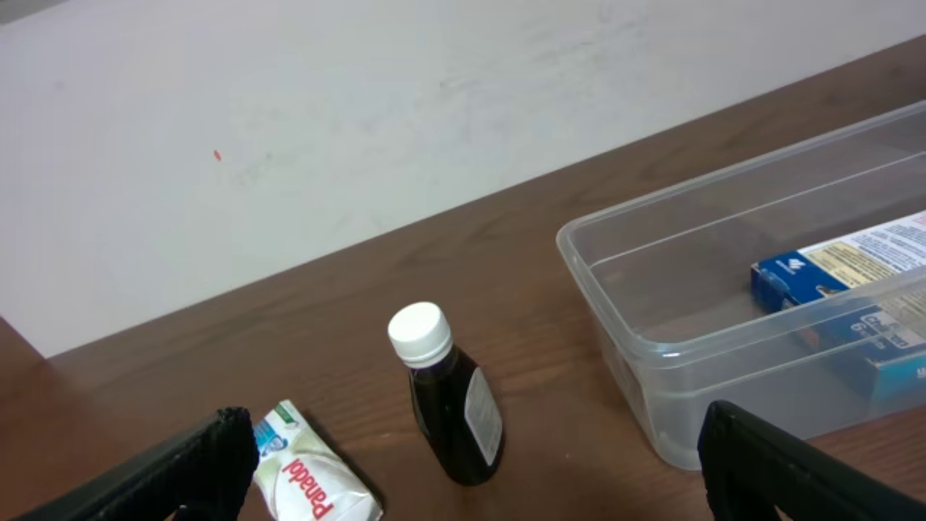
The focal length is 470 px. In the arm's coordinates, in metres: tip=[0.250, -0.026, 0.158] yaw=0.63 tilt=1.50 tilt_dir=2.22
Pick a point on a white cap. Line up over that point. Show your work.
White cap: at (420, 335)
Where the gripper would land: below the image
Offset right in the image ≈ -0.041 m
Offset up in the image ≈ 0.118 m
Image right, in the arm's axes = (cos(yaw), sin(yaw)) = (cos(0.63), sin(0.63)) = (0.808, 0.589)
Image up, in the arm's axes = (-sin(yaw), cos(yaw)) = (-0.589, 0.808)
Move = offset right × image right + offset up × image up = -0.041 × (0.808, 0.589) + 0.118 × (-0.589, 0.808) = (-0.103, 0.071) m
Target = tip + move = (0.250, -0.026) + (-0.103, 0.071) = (0.147, 0.045) m
Length of the move = √((-0.103)² + 0.071²) = 0.125 m
Lined up before the move (within 0.02 m)? 0.125 ≥ 0.02, so no
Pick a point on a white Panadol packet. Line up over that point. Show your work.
White Panadol packet: at (313, 478)
Where the gripper would land: below the image
Offset right in the image ≈ -0.137 m
Offset up in the image ≈ 0.110 m
Image right, in the arm's axes = (cos(yaw), sin(yaw)) = (cos(0.63), sin(0.63)) = (0.808, 0.589)
Image up, in the arm's axes = (-sin(yaw), cos(yaw)) = (-0.589, 0.808)
Move = offset right × image right + offset up × image up = -0.137 × (0.808, 0.589) + 0.110 × (-0.589, 0.808) = (-0.175, 0.008) m
Target = tip + move = (0.250, -0.026) + (-0.175, 0.008) = (0.075, -0.018) m
Length of the move = √((-0.175)² + 0.008²) = 0.175 m
Lined up before the move (within 0.02 m)? 0.175 ≥ 0.02, so no
